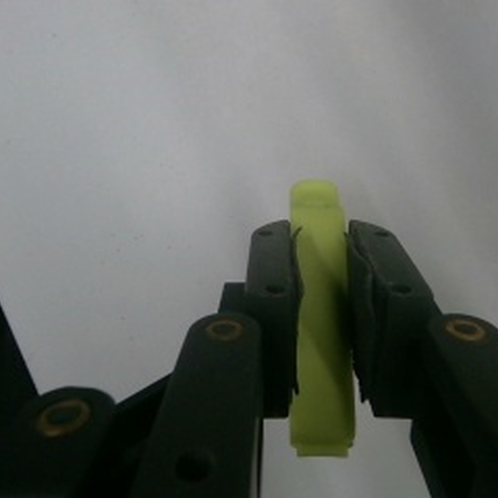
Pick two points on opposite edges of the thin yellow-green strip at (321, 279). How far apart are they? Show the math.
Physical span ≈ 6.4 cm
Opposite edges: (321, 181), (321, 455)
Span in the image = 455 - 181 = 274 px
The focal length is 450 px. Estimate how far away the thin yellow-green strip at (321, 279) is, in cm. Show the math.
Distance = focal length × physical span / span in the image = 450 × 6.4 / 274 = 10.5 cm
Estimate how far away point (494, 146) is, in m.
0.16
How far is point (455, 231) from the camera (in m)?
0.16
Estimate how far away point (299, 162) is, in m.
0.17
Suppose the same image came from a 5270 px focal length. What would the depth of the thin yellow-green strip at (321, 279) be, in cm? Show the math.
Distance = focal length × physical span / span in the image = 5270 × 6.4 / 274 = 123.1 cm
